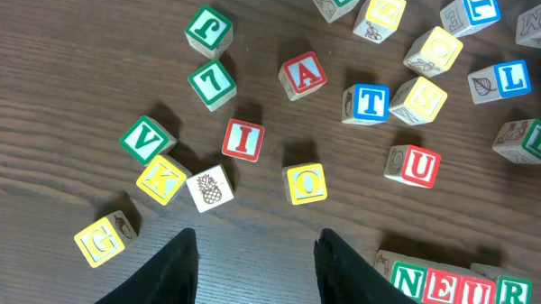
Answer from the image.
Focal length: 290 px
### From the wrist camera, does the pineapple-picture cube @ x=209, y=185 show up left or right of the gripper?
My answer: left.

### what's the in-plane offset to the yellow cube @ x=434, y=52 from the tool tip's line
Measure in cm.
You'd go 15.6 cm right and 3.1 cm up.

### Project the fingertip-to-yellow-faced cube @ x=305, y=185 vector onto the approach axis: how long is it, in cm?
Roughly 12.9 cm ahead of the tips.

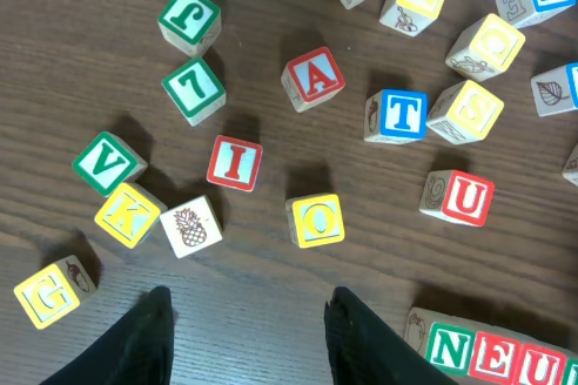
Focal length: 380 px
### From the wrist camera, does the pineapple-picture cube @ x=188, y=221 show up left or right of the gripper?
My answer: left.

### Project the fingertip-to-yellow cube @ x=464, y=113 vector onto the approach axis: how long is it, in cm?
Roughly 16.8 cm ahead of the tips.

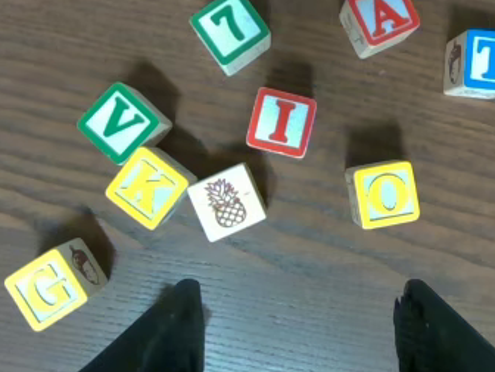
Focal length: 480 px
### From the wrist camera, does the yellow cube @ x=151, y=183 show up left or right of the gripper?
My answer: left.

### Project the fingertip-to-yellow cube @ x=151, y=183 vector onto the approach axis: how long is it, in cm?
Roughly 12.7 cm ahead of the tips.

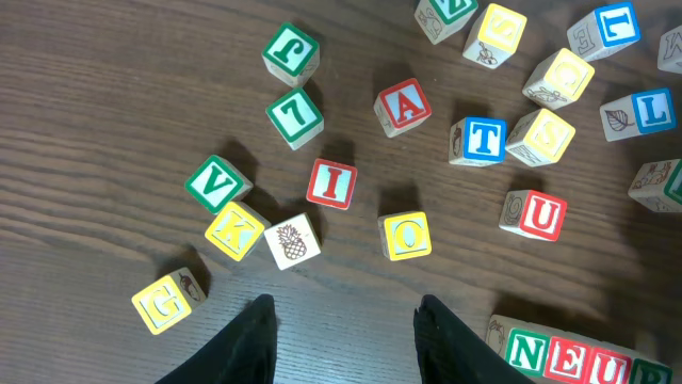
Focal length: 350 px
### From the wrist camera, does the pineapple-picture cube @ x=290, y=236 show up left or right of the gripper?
My answer: left.

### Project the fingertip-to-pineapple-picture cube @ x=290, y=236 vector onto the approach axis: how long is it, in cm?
Roughly 12.6 cm ahead of the tips.

